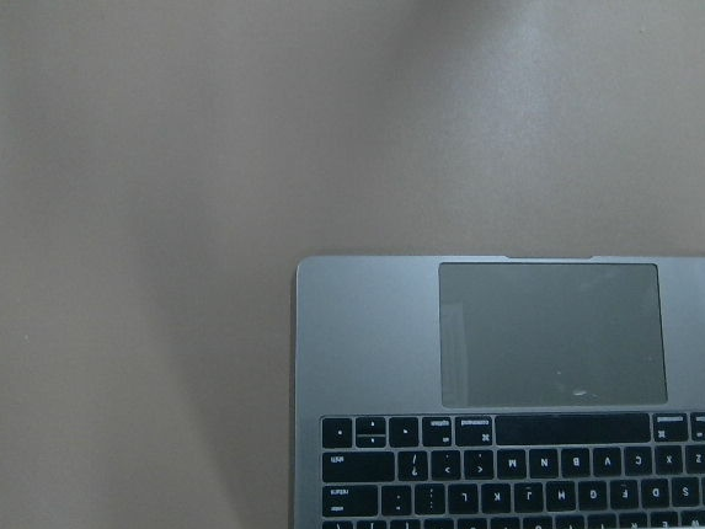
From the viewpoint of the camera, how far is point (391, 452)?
32.5 cm

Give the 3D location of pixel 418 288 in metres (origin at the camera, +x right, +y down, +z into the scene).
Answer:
(0.039, 0.014, 0.339)

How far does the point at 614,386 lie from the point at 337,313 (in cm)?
17.0

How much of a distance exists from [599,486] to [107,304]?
0.999 feet

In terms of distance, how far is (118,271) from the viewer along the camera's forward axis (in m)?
0.339

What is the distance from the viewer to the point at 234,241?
345 mm

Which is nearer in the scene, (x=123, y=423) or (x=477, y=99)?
(x=123, y=423)

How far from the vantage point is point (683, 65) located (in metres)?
0.378

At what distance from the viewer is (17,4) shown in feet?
1.174

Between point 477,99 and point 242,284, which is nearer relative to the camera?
point 242,284

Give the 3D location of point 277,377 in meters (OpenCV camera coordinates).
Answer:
(-0.044, 0.066, 0.335)

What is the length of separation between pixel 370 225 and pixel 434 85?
0.101 m

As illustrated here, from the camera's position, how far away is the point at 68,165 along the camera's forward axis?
1.135 feet

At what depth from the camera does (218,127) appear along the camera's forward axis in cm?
35.4

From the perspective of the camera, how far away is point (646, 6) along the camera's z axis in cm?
38.2

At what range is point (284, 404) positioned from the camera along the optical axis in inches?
13.13

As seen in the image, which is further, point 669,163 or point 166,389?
point 669,163

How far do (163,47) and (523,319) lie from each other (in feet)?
0.909

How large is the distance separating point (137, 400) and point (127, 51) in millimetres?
212

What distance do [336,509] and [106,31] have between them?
0.319 meters

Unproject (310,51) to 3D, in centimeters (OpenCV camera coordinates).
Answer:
(-2.6, -13.5, 36.4)
